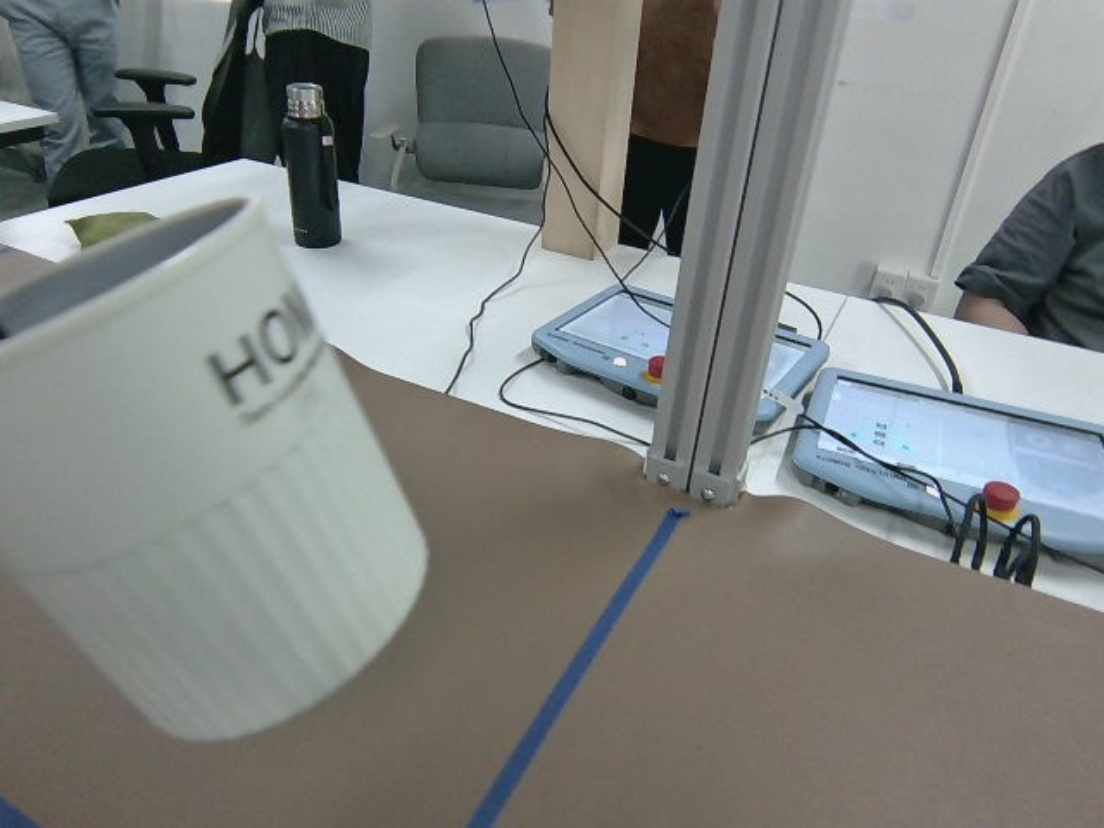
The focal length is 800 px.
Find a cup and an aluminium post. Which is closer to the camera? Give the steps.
Cup: pixel (190, 501), depth ≈ 13.3 cm
Aluminium post: pixel (727, 259), depth ≈ 47.2 cm
Depths: 13.3 < 47.2
Closer: cup
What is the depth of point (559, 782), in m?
0.38
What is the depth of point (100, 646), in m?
0.15
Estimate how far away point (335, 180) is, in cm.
118.4
